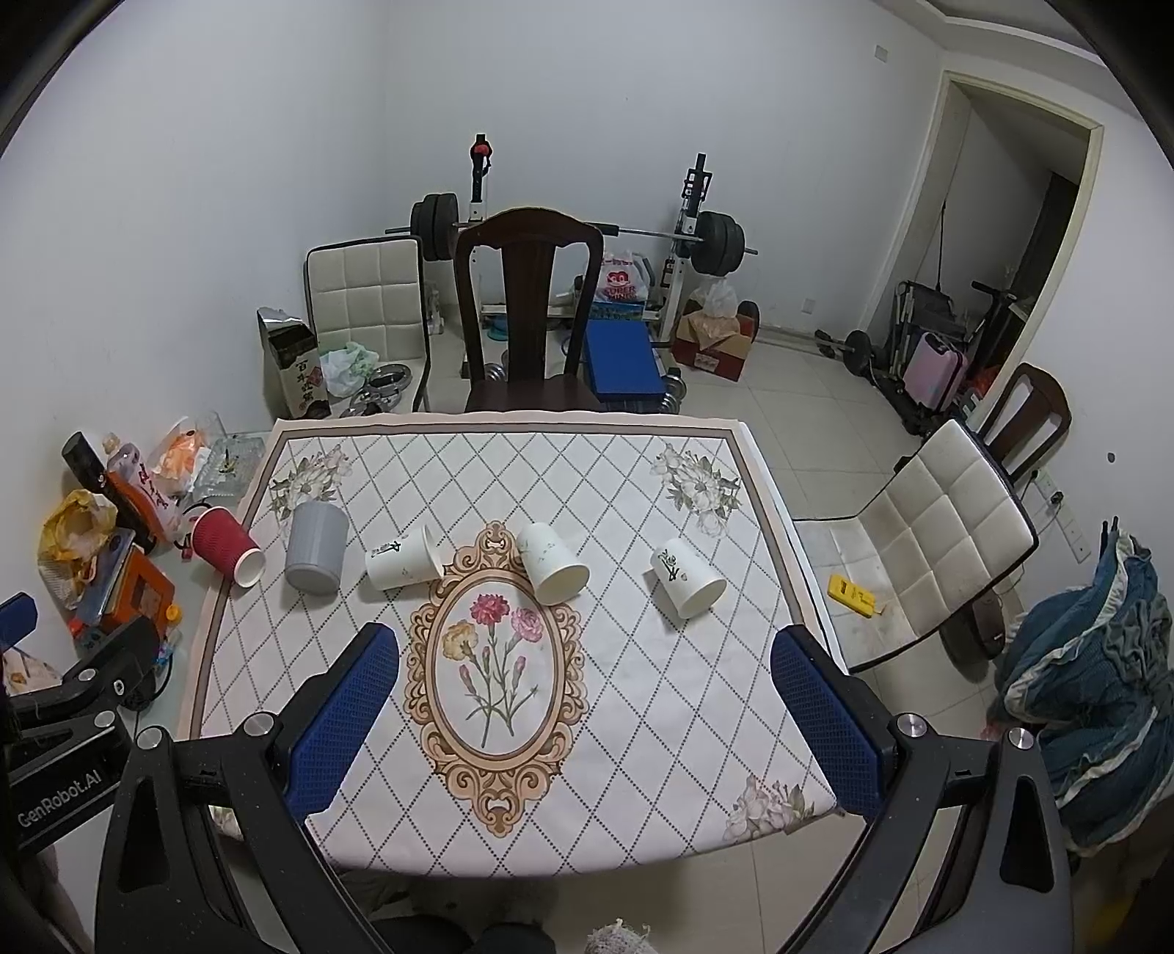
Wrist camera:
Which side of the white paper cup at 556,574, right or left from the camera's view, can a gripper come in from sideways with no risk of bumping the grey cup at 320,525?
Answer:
right
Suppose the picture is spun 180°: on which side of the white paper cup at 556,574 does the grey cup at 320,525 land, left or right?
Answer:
right
